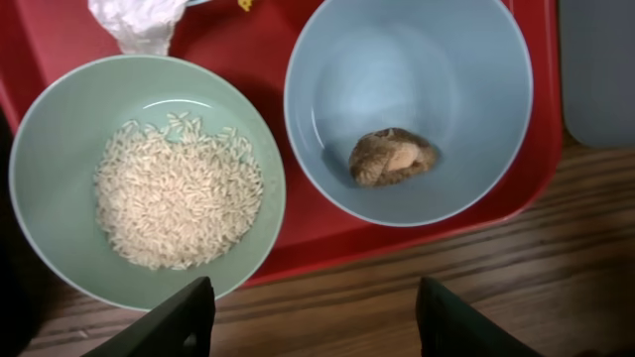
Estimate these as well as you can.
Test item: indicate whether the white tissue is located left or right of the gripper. left
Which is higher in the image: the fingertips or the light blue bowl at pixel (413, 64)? the light blue bowl at pixel (413, 64)
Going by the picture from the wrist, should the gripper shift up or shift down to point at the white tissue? up
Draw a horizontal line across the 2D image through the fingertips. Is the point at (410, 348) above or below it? below
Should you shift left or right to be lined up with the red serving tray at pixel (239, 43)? left
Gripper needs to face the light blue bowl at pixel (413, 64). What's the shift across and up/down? right 5.7cm; up 5.0cm
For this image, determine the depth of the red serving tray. 18.1cm
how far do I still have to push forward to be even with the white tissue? 9.5cm
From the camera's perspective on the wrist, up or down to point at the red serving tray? up
